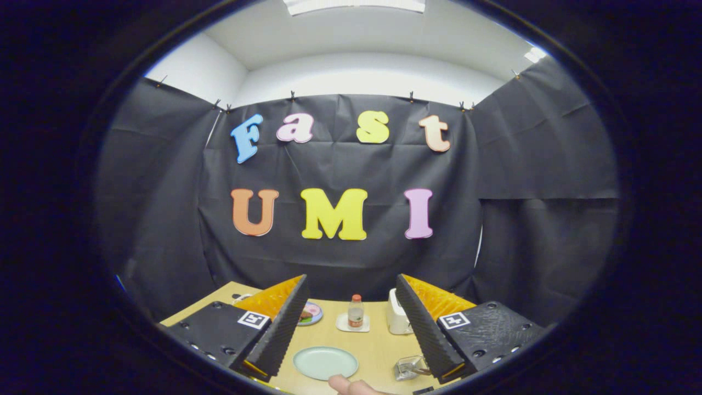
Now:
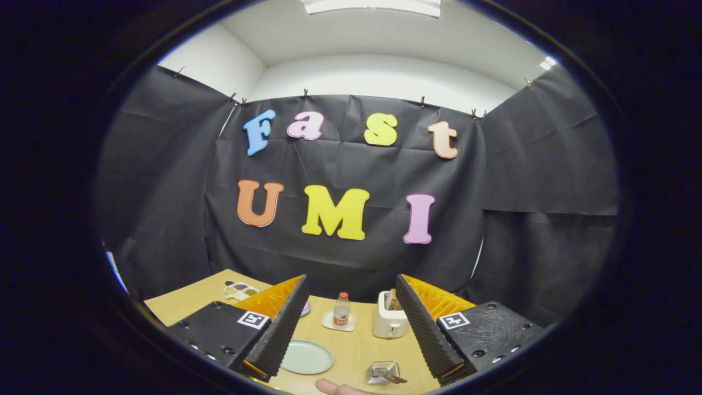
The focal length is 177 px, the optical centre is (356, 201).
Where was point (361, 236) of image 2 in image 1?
[362, 235]
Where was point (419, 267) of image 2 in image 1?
[423, 261]
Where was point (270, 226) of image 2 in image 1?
[269, 234]
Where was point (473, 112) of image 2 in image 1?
[461, 104]
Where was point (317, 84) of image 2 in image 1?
[303, 85]
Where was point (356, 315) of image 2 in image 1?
[370, 315]
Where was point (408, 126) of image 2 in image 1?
[399, 122]
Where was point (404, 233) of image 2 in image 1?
[405, 229]
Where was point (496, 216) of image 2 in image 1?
[493, 205]
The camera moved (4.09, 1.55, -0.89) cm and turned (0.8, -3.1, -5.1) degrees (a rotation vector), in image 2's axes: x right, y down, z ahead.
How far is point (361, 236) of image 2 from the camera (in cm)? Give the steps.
In image 1: (362, 235)
Lens distortion: small
With the camera's turn undone = (362, 235) rotated by (-0.8, 3.1, 5.1) degrees = (368, 238)
Disparity in x = 368 − 361 = 7 px, too small to triangulate
Depth by eye ≈ 91.2 cm
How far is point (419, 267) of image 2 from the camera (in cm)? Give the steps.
In image 1: (423, 261)
Lens distortion: too large to triangulate
Depth by eye ≈ 87.4 cm
